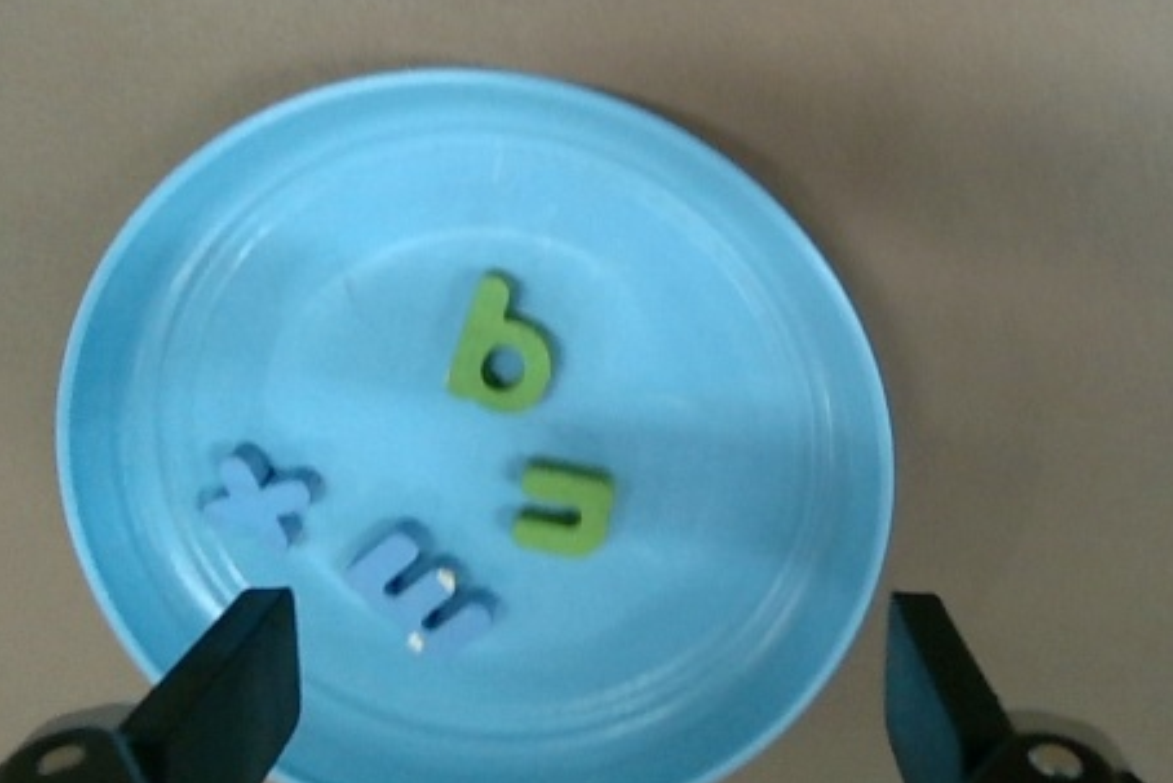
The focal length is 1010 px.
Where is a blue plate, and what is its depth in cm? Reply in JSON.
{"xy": [778, 282], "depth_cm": 23.6}
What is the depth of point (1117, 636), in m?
0.277
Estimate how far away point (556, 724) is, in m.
0.272
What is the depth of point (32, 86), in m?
0.242
